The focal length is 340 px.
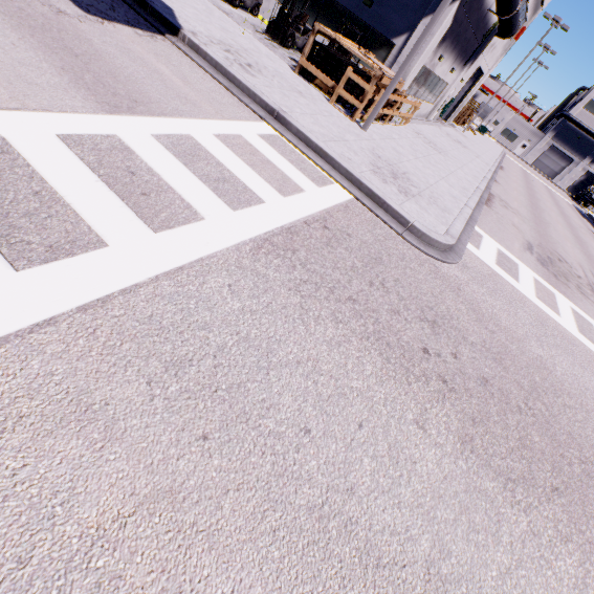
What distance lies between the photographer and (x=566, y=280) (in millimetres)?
13292

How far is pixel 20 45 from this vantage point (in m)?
4.92

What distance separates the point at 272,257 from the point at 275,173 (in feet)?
8.55

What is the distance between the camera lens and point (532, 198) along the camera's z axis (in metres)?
28.0

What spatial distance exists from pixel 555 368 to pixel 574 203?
64.6m

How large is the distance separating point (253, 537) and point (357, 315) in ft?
9.92

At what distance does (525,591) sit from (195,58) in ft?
37.1

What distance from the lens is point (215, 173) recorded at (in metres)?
5.33

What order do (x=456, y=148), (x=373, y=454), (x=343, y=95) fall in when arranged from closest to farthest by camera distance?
(x=373, y=454) → (x=343, y=95) → (x=456, y=148)

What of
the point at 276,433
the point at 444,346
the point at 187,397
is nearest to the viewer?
the point at 187,397

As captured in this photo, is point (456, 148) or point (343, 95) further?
point (456, 148)

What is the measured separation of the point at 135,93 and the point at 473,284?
786 centimetres

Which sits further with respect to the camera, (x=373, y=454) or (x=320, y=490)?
(x=373, y=454)

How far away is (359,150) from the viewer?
972 centimetres

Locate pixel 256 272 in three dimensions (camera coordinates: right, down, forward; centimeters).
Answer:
(-52, -30, 421)

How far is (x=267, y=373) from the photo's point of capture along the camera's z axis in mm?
3291

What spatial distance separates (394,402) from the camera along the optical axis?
394 centimetres

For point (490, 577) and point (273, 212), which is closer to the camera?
point (490, 577)

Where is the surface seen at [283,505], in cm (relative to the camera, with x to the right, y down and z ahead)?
(-11, 160, 256)

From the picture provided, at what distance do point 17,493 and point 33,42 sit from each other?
262 inches

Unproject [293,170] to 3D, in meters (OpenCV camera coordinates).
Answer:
(-0.08, -2.65, 7.04)

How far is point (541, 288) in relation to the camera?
10.6m

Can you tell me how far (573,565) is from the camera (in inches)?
146
